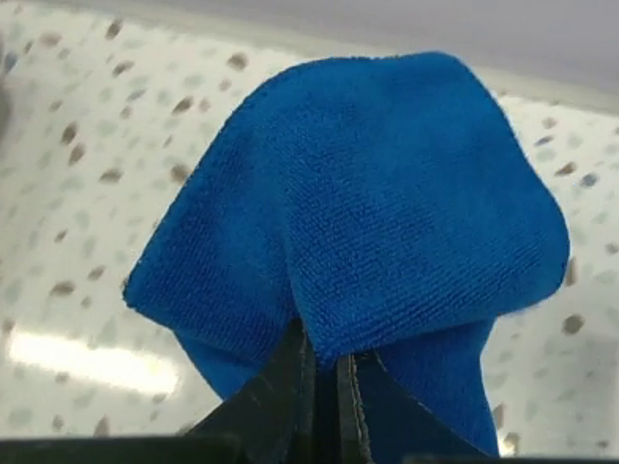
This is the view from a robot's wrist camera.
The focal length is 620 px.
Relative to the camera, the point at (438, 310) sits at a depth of 0.124 m.
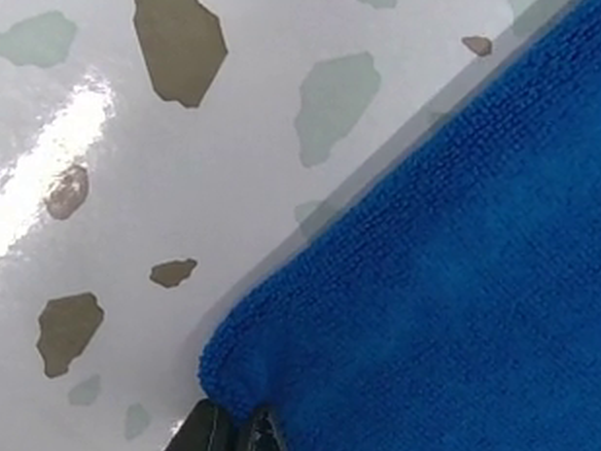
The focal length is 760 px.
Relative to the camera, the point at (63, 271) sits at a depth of 0.138 m.
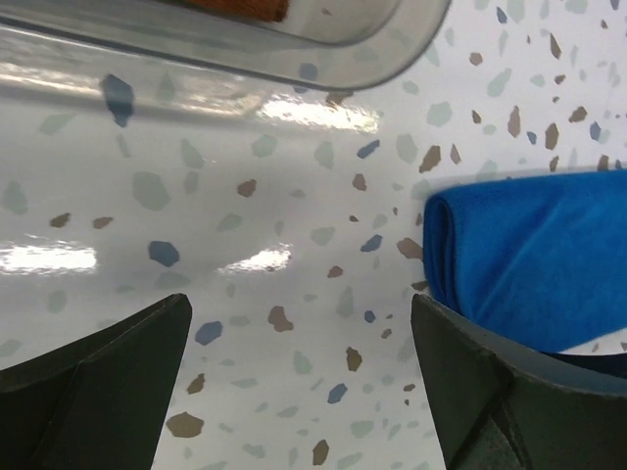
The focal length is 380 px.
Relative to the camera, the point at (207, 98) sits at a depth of 0.181 m.
